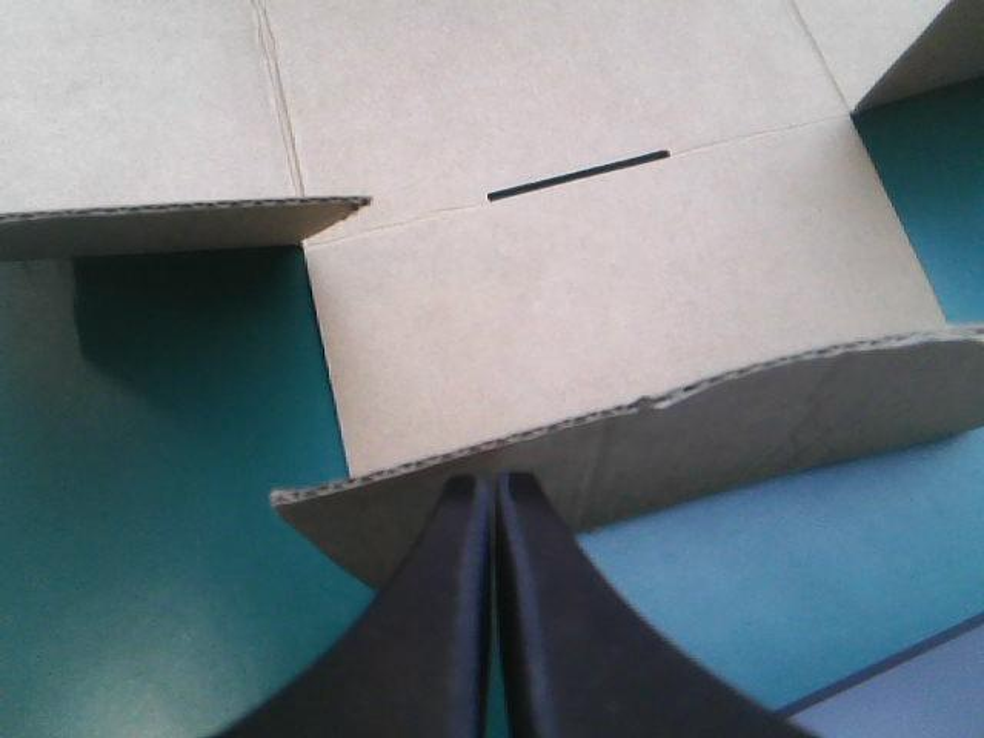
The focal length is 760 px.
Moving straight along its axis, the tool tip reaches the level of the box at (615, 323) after 11.6 centimeters.
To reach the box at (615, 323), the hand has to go right.
